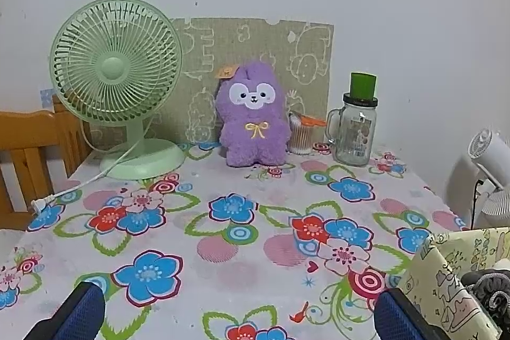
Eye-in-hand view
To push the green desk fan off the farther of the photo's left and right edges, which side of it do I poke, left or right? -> left
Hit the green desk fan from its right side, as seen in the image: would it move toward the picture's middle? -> no
